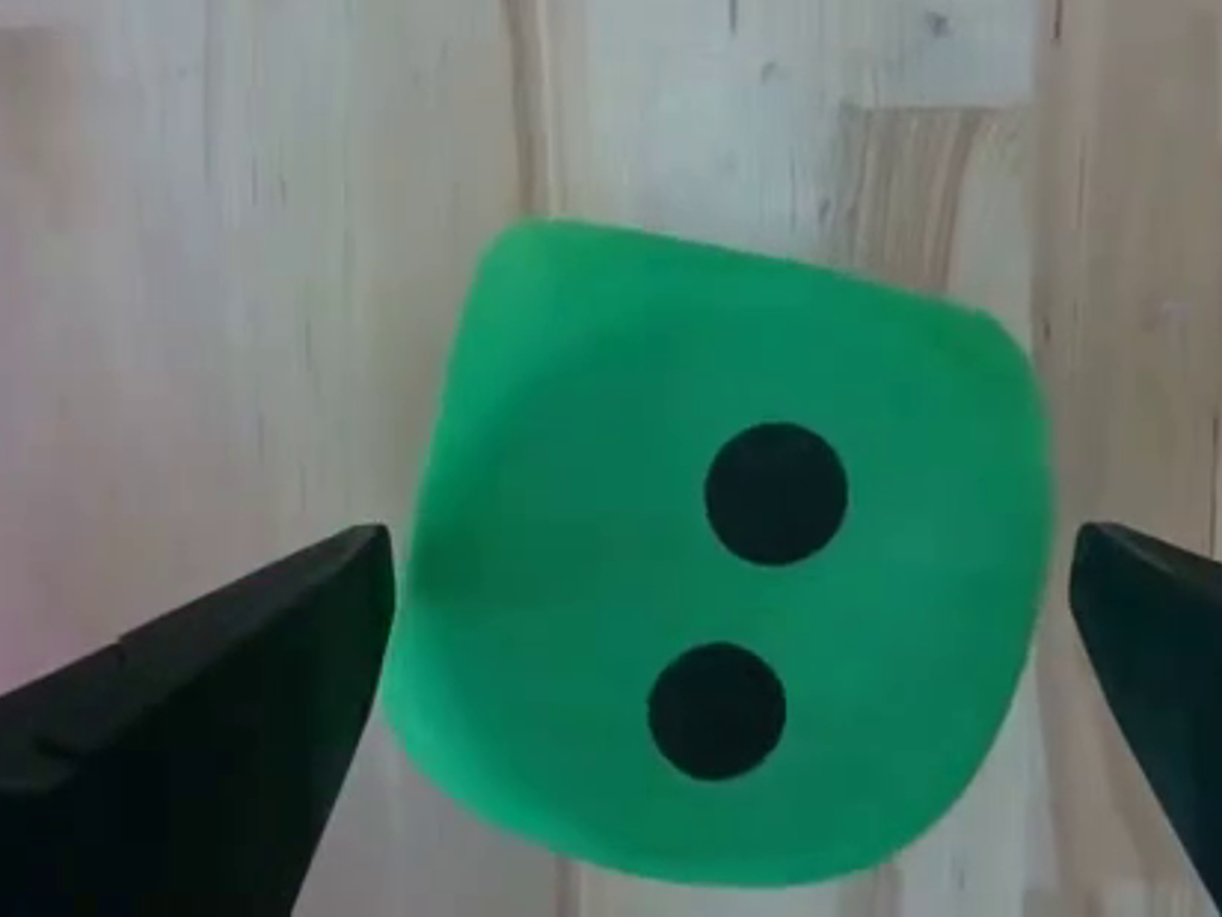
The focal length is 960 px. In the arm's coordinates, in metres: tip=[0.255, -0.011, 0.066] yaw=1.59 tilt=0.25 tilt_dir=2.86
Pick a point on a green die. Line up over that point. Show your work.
Green die: at (719, 592)
Going straight down, the gripper lands at: (738, 556)
Error right in the image ≈ -0.002 m
Error up in the image ≈ -0.004 m
Image right, in the arm's axes = (cos(yaw), sin(yaw)) = (cos(1.59), sin(1.59)) = (-0.019, 1.000)
Image up, in the arm's axes = (-sin(yaw), cos(yaw)) = (-1.000, -0.019)
Move = error right × image right + error up × image up = -0.002 × (-0.019, 1.000) + (-0.004) × (-1.000, -0.019) = (0.004, -0.002) m
Goal = tip + move = (0.255, -0.011) + (0.004, -0.002) = (0.259, -0.013) m
Length of the move = √(0.004² + (-0.002)²) = 0.004 m
Lined up before the move (within 0.02 m)? 0.004 < 0.02, so yes
